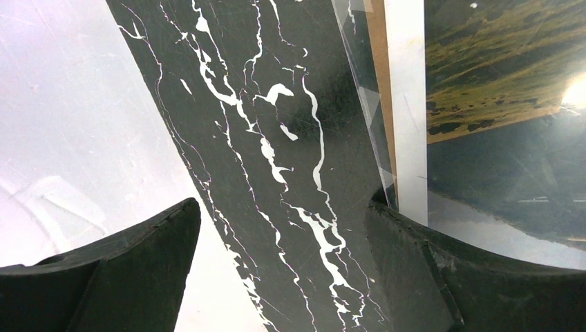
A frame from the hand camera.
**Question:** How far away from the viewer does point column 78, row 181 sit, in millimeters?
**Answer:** About 203 millimeters from the camera.

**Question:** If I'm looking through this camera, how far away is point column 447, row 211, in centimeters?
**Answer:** Approximately 12.7 centimeters.

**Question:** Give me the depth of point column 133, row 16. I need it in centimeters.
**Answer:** 16.5 centimeters, roughly.

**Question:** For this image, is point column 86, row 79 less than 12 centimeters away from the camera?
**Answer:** No.

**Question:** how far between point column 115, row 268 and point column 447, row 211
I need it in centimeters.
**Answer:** Around 12.4 centimeters.

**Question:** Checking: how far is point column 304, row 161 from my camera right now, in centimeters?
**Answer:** The camera is 15.7 centimeters from point column 304, row 161.

